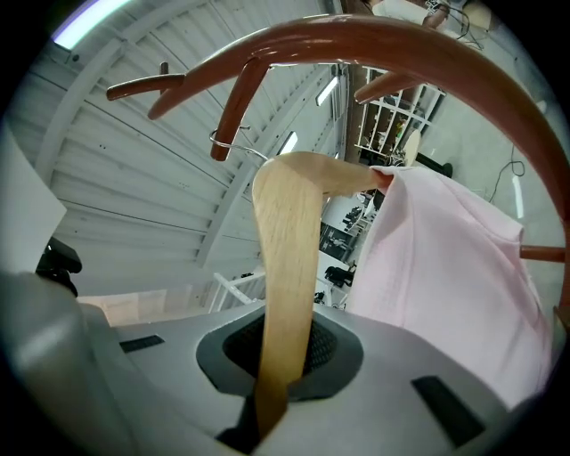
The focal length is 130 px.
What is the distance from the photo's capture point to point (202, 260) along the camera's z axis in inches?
72.15

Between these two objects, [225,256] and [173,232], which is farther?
[225,256]

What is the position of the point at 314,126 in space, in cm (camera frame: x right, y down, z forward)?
(83.1, -288.6, 309.6)

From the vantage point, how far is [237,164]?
1785 mm

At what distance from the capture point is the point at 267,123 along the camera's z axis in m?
1.836

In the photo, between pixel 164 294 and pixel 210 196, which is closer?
pixel 210 196

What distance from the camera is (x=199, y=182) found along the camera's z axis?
4.688 feet

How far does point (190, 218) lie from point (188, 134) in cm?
98.3

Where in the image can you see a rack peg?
(239, 93)

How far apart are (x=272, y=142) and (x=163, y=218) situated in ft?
6.710

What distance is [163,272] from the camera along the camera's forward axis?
49.44 inches

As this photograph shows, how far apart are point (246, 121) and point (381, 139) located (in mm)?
4766

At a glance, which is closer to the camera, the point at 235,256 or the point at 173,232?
the point at 173,232

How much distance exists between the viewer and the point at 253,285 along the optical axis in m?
1.417

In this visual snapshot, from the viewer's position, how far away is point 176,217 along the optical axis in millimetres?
1349

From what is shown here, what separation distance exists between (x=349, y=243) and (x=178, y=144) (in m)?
6.349

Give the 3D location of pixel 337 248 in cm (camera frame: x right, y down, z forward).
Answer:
(236.2, 73.6, 580.9)

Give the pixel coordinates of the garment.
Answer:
(454, 268)

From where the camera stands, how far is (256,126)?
5.545 feet
